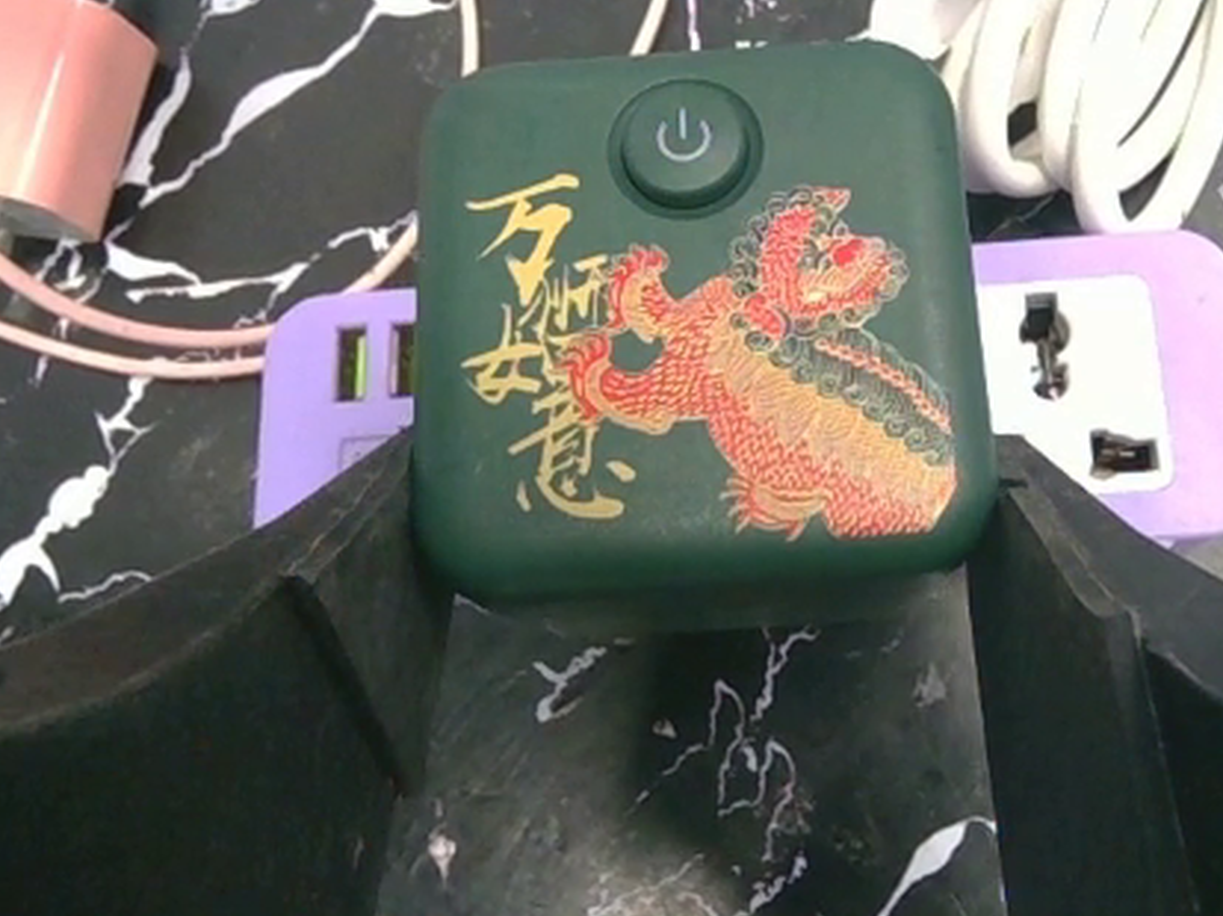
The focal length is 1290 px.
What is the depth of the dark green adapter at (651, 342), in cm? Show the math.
Real size ≈ 5.5 cm
Opposite edges: (417, 358), (977, 321)
Size in the image = √((977 − 417)² + (358 − 321)²) = 561 px
Depth = focal length × real size ÷ size in the image = 1290 × 5.5 ÷ 561 = 12.6 cm
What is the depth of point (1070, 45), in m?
0.208
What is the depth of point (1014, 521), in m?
0.121
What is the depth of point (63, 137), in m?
0.238
